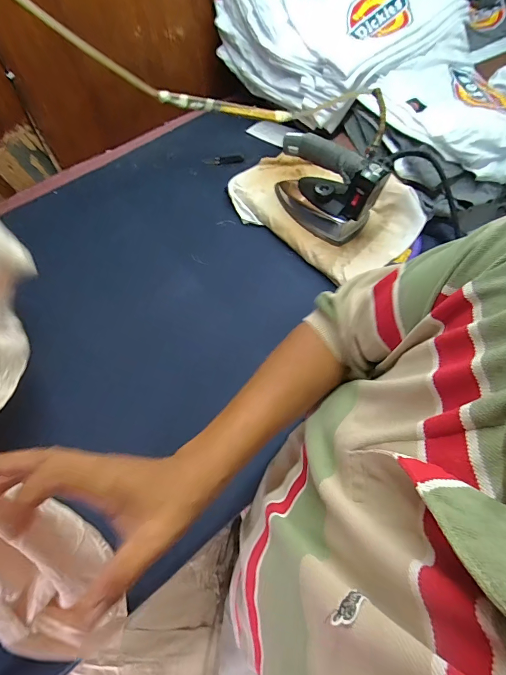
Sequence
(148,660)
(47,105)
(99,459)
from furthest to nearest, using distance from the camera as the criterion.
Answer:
(47,105) → (148,660) → (99,459)

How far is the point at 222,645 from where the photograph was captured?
1.072 m

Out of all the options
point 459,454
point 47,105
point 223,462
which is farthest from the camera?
point 47,105

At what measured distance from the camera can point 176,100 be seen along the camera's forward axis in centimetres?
65.5

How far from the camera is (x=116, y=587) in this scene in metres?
0.188

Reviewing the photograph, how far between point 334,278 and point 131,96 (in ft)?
1.931

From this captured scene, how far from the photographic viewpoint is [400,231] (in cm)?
65.2

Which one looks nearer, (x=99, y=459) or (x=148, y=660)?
(x=99, y=459)

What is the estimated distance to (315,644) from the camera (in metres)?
0.182

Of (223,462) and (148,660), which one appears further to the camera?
(148,660)

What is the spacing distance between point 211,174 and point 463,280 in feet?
2.373

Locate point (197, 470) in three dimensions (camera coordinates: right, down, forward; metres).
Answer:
(-0.040, 0.097, 0.254)

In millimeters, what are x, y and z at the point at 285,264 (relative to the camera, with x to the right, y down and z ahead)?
(62, -139, 665)

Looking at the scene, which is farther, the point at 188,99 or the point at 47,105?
the point at 47,105

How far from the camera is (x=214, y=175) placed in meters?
0.818

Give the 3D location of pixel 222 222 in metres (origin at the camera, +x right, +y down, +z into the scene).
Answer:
(-0.064, -0.236, 0.720)

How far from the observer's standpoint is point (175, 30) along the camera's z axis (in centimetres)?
78.1

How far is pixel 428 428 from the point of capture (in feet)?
0.640

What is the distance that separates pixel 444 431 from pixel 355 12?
101.4 centimetres

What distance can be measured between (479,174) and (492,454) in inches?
26.25

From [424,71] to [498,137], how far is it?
0.304 meters

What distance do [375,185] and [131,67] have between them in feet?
2.045

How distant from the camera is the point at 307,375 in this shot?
0.323m
